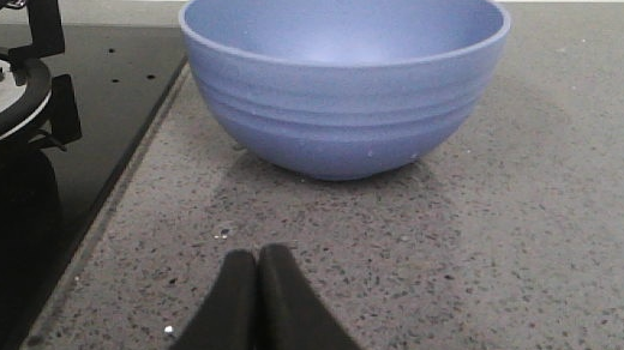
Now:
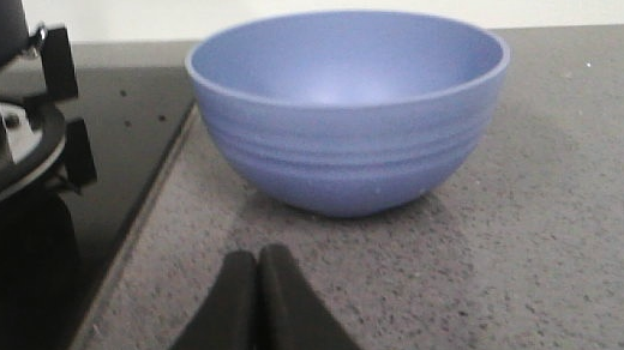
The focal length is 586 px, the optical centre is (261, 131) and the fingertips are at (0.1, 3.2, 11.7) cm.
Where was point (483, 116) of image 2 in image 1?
[481, 82]
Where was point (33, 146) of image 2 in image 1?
[16, 99]
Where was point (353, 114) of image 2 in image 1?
[349, 74]
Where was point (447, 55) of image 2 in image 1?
[446, 20]
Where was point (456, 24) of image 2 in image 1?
out of view
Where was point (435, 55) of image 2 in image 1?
[434, 20]
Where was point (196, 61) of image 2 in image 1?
[189, 17]
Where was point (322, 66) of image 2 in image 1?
[318, 26]
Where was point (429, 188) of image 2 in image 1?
[419, 155]
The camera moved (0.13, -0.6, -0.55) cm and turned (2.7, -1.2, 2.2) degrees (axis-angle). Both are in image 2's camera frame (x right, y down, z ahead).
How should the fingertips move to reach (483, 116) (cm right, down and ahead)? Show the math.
In image 1: (481, 82)
Lens distortion: small
With the camera's turn undone = (481, 82) rotated by (-2.7, 1.2, -2.2) degrees = (493, 101)
Disparity in y = 101 - 116 = -15 px
Pixels from centre = 101 - 131 = -30 px
Depth = (focal length * move down - pixels from centre * move ahead) / disparity = (586 * (-0.6) - (-30) * (-0.55)) / (-15) = (-351.6 - 16.5) / (-15) = -368.1 / (-15) = 24.5 cm
Right of the camera = (x - centre x) * depth / focal length = (483 - 261) * 24.5 / 586 = 9.3 cm
Down from the camera = (y - centre y) * depth / focal length = (116 - 131) * 24.5 / 586 = -0.6 cm
From the fingertips = (right, down, depth) - fingertips = (9.3, -0.6, 24.5) - (0.1, 3.2, 11.7) = (9.2, -3.8, 12.8) cm
Would closing now pinch that exact spot? no
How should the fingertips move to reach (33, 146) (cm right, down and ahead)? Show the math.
In image 1: (16, 99)
Lens distortion: small
With the camera's turn undone = (16, 99) rotated by (-2.7, 1.2, -2.2) degrees = (30, 136)
Disparity in y = 136 - 146 = -10 px
Pixels from centre = 136 - 131 = 5 px
Depth = (focal length * move down - pixels from centre * move ahead) / disparity = (586 * (-0.6) - 5 * (-0.55)) / (-10) = (-351.6 - (-2.75)) / (-10) = -348.85 / (-10) = 34.9 cm
Right of the camera = (x - centre x) * depth / focal length = (33 - 261) * 34.9 / 586 = -13.6 cm
Down from the camera = (y - centre y) * depth / focal length = (146 - 131) * 34.9 / 586 = 0.9 cm
From the fingertips = (right, down, depth) - fingertips = (-13.6, 0.9, 34.9) - (0.1, 3.2, 11.7) = (-13.7, -2.3, 23.2) cm
Would closing now pinch that exact spot? no
